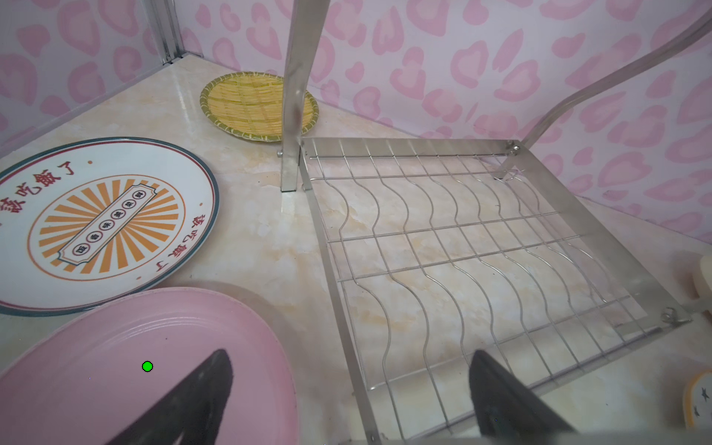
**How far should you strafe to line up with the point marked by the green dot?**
0.155 metres to the left

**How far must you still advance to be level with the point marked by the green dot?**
~0.068 metres

